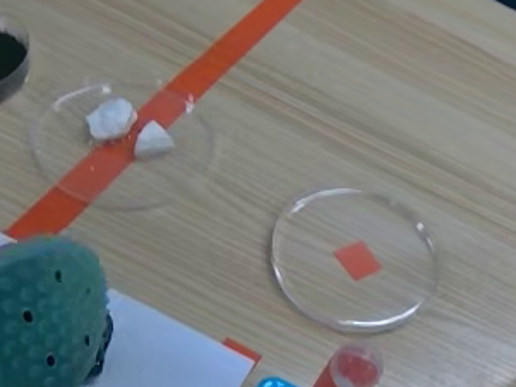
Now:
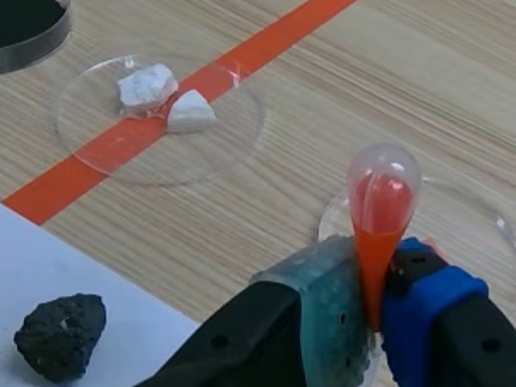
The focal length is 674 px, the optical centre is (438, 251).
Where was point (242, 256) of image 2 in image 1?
[211, 266]
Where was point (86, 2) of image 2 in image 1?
[39, 35]
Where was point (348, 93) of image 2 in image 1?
[283, 112]
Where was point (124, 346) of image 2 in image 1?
[130, 348]
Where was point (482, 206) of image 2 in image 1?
[401, 209]
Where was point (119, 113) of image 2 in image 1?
[88, 144]
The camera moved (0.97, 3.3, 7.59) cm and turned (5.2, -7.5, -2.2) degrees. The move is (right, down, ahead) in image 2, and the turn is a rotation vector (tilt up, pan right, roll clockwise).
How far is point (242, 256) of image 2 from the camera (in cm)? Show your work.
Same point in image 1: (211, 266)
Lens distortion: small
With the camera's turn undone = (211, 266) rotated by (-5.2, 7.5, 2.2) degrees = (303, 319)
Shift in y = 319 − 256 = 63 px
Pixels from centre = 319 − 251 = 68 px
Depth = (focal length × move down − pixels from centre × move ahead) ÷ shift = (674 × 3.3 − 68 × 7.59) ÷ 63 = (2224.2 − 516.12) ÷ 63 = 1708.08 ÷ 63 = 27.1 cm
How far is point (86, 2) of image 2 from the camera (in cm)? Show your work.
Same point in image 1: (39, 35)
Lens distortion: too large to triangulate
Depth by eye ≈ 35.1 cm
